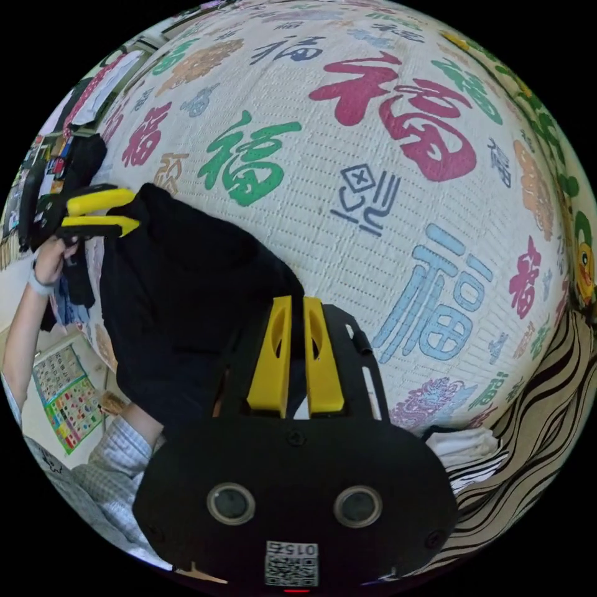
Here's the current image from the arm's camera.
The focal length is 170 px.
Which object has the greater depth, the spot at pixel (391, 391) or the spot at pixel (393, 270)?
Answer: spot at pixel (391, 391)
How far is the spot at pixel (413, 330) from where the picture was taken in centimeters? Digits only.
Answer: 18.6
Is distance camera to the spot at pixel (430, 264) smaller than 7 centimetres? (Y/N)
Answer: N.
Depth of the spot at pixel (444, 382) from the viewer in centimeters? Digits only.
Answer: 20.3
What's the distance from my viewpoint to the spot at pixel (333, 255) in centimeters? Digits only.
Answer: 17.5
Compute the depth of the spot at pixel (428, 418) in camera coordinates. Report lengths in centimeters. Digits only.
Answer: 23.3
